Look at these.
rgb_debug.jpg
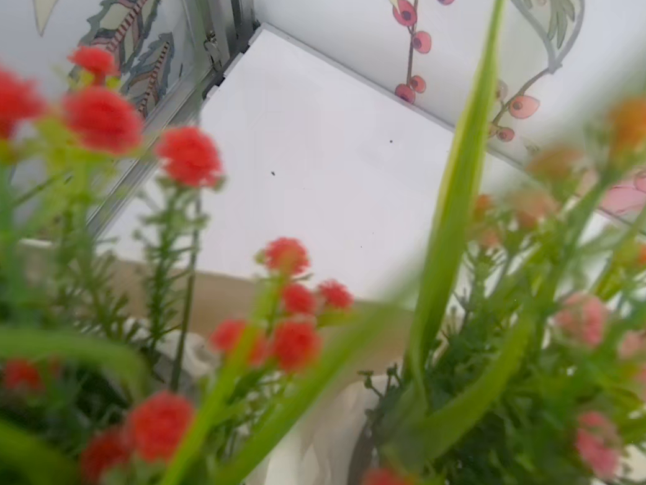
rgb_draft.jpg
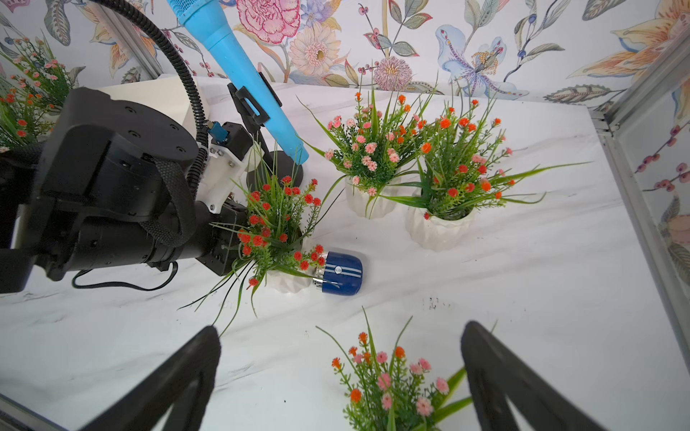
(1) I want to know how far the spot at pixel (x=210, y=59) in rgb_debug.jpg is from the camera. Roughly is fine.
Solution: Around 12 in
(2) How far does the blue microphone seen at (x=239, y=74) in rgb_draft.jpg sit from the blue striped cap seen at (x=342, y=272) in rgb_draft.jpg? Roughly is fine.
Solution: Around 11 in
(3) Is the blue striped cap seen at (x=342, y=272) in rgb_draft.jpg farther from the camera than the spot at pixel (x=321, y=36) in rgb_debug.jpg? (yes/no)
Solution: Yes
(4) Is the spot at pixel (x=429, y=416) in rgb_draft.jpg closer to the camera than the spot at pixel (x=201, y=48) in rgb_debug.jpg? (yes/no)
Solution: Yes
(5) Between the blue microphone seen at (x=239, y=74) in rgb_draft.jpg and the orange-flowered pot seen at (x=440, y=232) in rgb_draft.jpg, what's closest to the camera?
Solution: The blue microphone
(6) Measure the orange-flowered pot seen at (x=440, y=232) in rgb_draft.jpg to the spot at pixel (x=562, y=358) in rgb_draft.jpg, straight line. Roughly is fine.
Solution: Around 8 in
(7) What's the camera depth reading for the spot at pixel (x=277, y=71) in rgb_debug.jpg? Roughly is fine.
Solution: Around 10 in
